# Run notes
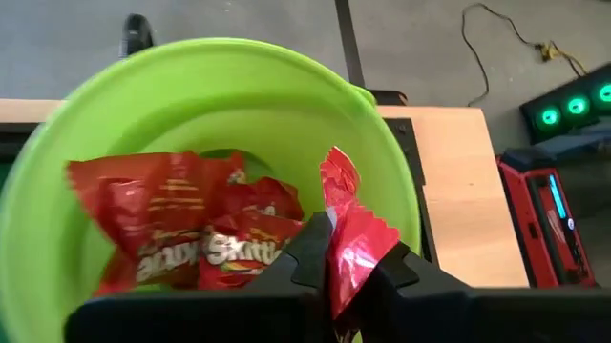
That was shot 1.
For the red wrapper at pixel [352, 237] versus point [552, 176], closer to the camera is the red wrapper at pixel [352, 237].
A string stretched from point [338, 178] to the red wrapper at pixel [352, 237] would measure 2.3cm.
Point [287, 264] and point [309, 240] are 1.4cm apart.
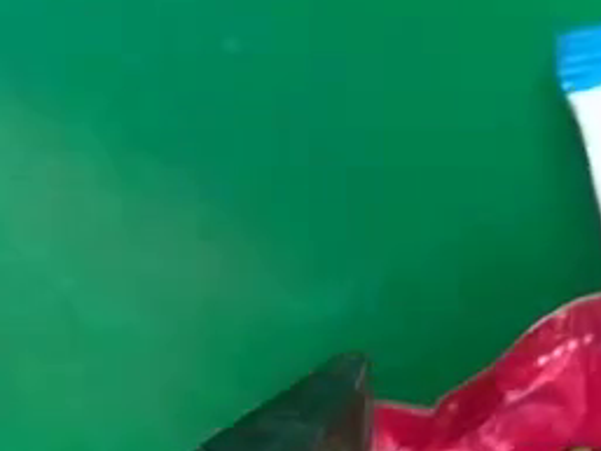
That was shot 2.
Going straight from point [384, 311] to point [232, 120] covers 4.6cm.
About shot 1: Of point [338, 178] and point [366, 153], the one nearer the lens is point [338, 178].
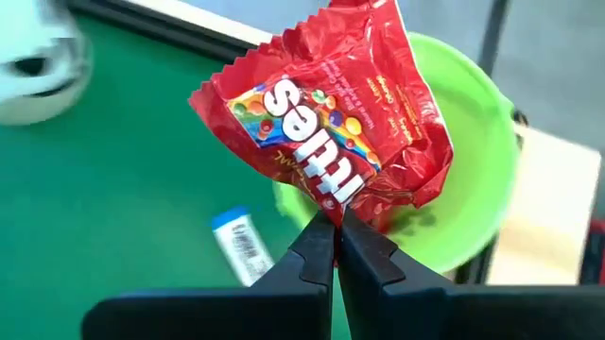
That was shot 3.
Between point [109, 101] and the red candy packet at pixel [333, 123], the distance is 25.9cm.
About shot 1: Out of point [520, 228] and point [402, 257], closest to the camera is point [402, 257].
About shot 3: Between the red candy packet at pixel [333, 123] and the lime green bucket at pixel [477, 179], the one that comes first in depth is the red candy packet.
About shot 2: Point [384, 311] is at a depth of 14.0cm.
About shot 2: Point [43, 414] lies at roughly 15.3cm from the camera.
